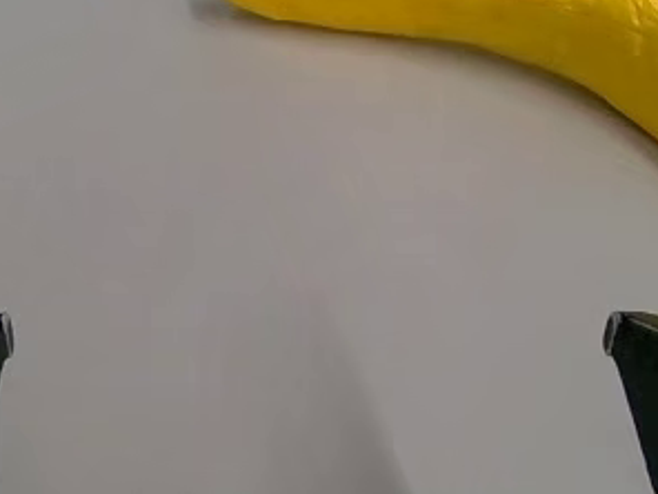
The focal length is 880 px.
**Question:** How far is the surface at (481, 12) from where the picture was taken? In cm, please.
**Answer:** Roughly 22.8 cm.

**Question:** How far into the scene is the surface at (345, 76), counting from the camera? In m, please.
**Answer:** It's about 0.233 m away.

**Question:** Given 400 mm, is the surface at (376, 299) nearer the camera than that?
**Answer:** Yes.

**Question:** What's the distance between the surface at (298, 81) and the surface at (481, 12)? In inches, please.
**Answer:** About 1.9 in apart.

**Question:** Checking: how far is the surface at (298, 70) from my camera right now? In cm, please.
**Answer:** The depth is 22.9 cm.

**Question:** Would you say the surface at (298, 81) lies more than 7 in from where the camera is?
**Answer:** Yes.

